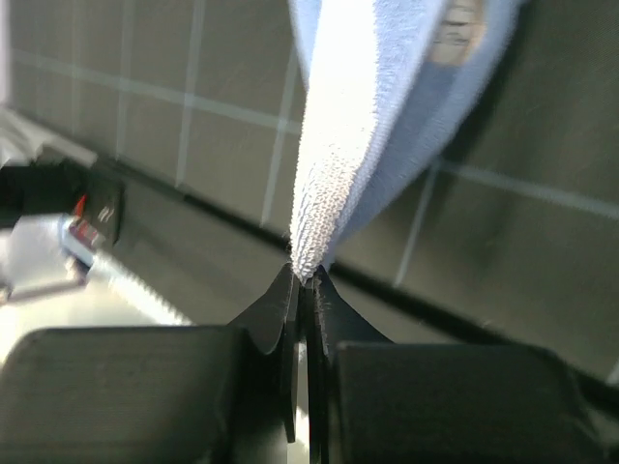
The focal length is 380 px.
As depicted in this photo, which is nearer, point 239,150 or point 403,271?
point 403,271

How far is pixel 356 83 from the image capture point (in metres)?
0.124

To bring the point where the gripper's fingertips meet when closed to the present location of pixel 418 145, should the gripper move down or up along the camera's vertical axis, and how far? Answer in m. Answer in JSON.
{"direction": "up", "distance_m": 0.049}

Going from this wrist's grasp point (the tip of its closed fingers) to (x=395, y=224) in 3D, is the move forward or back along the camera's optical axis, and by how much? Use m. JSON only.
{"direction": "forward", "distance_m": 0.062}

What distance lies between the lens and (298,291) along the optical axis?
0.111m

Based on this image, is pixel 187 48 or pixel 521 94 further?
pixel 187 48

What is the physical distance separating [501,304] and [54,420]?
19.2cm

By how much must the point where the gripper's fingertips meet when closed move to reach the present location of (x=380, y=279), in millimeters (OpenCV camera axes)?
(43, 10, 71)

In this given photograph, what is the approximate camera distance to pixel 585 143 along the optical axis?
156 millimetres

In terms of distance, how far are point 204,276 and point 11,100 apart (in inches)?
17.82

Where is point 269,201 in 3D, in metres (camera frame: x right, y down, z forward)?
(-0.029, -0.021, 0.264)

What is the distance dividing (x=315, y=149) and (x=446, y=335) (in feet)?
0.442

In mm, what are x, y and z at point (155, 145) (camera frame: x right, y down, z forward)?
(-139, -77, 336)

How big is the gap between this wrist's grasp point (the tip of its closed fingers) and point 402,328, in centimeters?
9.4

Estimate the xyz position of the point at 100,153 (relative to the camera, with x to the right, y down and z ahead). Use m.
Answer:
(-0.223, -0.083, 0.398)

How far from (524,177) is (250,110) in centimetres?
17.7

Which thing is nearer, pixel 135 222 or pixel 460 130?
pixel 460 130

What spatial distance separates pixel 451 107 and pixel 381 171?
0.128 ft

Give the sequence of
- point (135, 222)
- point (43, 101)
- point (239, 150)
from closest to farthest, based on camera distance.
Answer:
point (239, 150), point (135, 222), point (43, 101)

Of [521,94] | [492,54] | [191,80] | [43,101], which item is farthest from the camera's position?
[43,101]

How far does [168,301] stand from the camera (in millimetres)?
355

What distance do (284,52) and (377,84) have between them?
0.459 ft

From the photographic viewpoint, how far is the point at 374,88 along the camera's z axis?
122mm

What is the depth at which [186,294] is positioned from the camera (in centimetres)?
33.7

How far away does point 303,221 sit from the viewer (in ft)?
0.394

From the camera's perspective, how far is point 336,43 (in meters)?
0.128

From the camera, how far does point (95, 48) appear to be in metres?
0.375
